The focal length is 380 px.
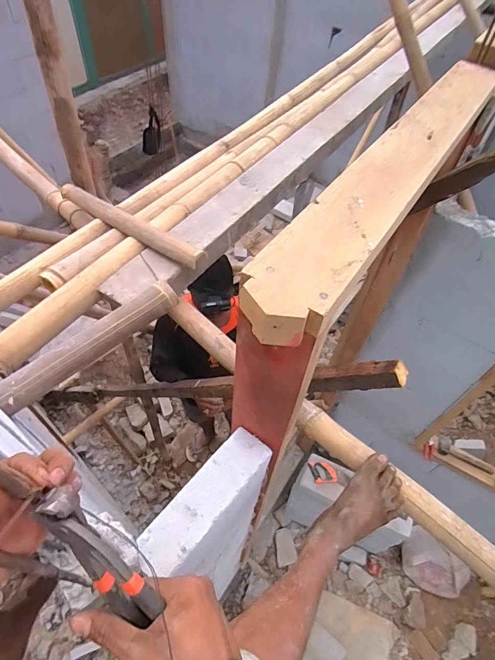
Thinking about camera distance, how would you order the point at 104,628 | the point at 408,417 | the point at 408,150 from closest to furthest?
the point at 104,628, the point at 408,150, the point at 408,417

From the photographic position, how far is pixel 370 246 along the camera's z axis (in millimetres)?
447

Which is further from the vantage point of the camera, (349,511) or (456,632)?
(456,632)

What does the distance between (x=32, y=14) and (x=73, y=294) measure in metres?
0.566

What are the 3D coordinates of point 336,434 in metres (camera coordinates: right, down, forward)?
(0.166, 0.197, 0.698)

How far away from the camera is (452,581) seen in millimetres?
1945

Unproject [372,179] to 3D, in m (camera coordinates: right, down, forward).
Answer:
(0.175, -0.210, 0.538)

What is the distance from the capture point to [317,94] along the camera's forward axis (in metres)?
1.466

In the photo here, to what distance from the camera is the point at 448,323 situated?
1.307 meters

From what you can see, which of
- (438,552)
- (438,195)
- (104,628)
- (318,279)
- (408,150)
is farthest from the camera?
(438,552)

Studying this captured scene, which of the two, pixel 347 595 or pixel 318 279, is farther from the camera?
pixel 347 595

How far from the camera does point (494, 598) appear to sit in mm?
2003

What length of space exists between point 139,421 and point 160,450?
0.810 ft

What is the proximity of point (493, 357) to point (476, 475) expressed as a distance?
0.786 meters

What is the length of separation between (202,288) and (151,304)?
622mm

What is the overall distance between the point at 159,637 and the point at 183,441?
2.306 meters

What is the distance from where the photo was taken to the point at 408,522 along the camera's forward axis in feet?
5.851

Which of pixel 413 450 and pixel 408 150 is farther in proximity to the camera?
pixel 413 450

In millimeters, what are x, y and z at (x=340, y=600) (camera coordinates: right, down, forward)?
(517, 1496, 2025)

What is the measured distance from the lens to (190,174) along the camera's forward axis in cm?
113.0

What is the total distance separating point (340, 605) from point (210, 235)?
2111 mm

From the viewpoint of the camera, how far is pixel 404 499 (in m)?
0.623

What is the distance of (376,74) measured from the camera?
4.910 feet
